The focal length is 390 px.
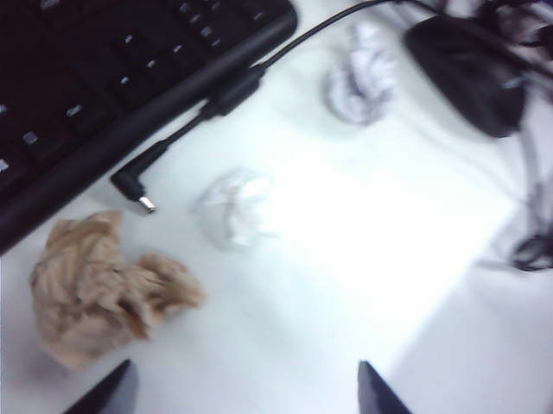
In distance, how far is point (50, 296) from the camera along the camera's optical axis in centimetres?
16.1

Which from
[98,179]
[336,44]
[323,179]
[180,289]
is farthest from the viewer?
[336,44]

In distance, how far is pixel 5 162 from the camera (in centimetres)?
18.8

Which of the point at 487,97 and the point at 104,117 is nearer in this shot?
the point at 104,117

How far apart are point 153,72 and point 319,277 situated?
0.496 feet

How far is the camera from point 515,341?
0.249 meters

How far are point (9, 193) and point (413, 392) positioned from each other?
233 millimetres

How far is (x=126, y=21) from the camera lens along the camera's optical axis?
0.225 m

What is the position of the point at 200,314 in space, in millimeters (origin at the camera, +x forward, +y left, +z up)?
(206, 44, -56)

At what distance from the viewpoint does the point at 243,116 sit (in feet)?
0.829

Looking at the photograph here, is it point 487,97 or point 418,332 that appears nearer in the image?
point 418,332

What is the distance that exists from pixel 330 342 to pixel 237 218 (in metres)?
0.086

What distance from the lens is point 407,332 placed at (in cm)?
23.1

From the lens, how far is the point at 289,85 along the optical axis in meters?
0.269

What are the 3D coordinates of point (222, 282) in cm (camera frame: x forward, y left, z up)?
(21.5, 3.4, -4.1)

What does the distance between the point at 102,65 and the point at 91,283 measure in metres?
0.122

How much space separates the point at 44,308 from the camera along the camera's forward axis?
0.161 m

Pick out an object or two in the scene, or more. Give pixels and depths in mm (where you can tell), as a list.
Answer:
- tan ball (98, 289): 160 mm
- loose cable plug (134, 191)
